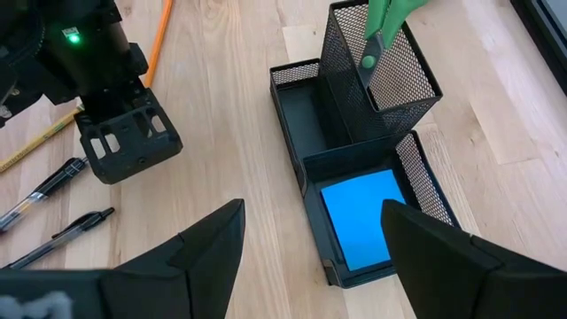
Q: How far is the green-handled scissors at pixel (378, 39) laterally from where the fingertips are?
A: Right: 6.6 cm.
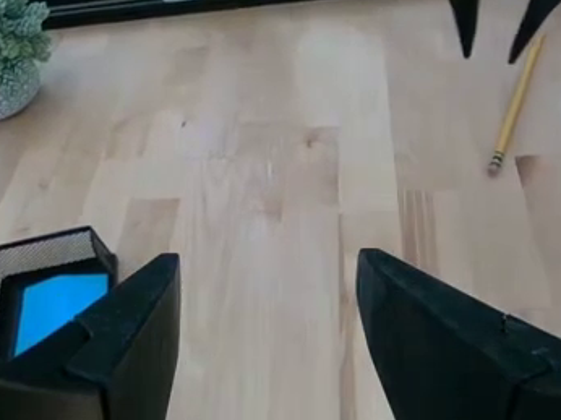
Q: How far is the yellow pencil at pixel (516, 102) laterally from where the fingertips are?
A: Right: 25.1 cm.
